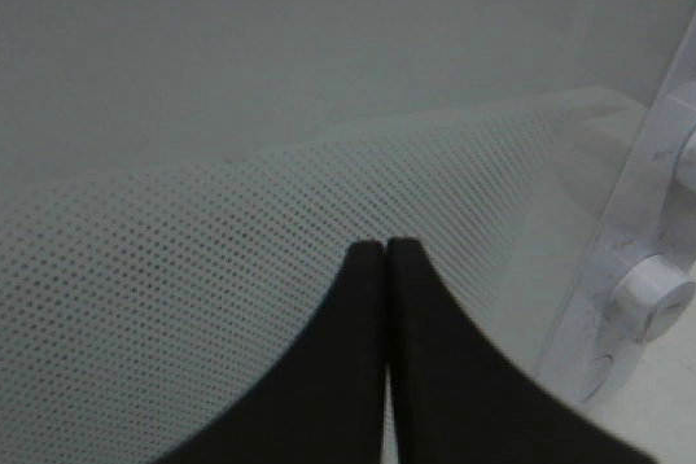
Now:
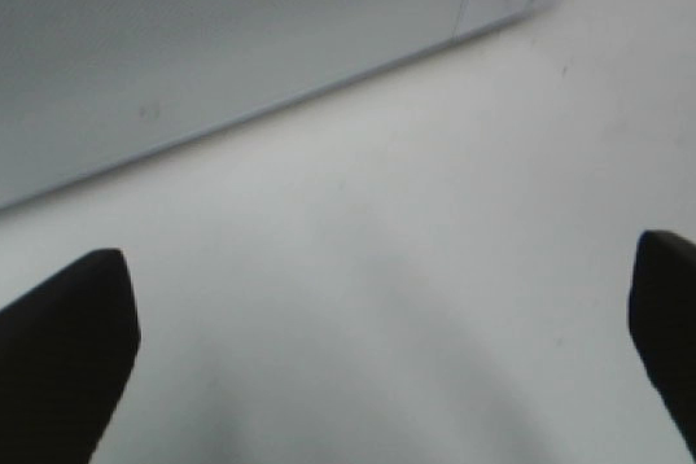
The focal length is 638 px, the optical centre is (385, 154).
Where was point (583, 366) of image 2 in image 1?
out of view
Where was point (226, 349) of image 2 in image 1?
out of view
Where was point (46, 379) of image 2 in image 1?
on the gripper
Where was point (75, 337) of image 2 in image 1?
on the gripper
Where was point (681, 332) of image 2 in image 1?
on the gripper
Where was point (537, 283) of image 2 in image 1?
out of view
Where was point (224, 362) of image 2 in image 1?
out of view
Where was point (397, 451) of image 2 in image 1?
out of view
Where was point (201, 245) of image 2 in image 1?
out of view
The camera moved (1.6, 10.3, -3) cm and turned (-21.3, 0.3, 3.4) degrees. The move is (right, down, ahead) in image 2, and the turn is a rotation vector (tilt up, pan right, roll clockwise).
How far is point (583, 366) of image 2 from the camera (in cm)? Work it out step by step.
In image 1: out of view, so can't triangulate
Estimated depth: about 23.3 cm
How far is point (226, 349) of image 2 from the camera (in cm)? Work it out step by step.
In image 1: out of view, so can't triangulate
Estimated depth: about 22.2 cm
